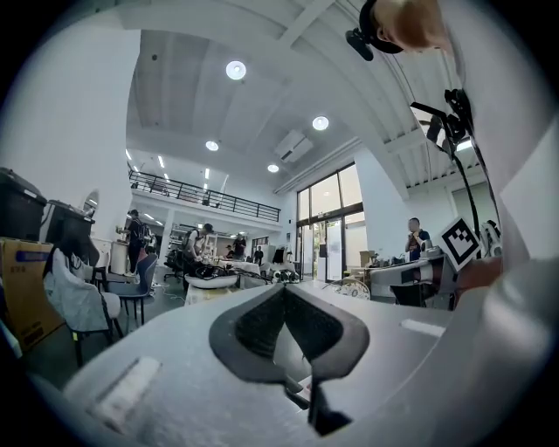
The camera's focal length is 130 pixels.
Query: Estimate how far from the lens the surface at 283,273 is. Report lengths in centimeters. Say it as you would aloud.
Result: Four hundred forty-one centimetres
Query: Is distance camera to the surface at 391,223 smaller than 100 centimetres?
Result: No
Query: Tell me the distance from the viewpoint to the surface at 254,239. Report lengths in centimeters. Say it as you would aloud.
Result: Seven hundred forty-eight centimetres
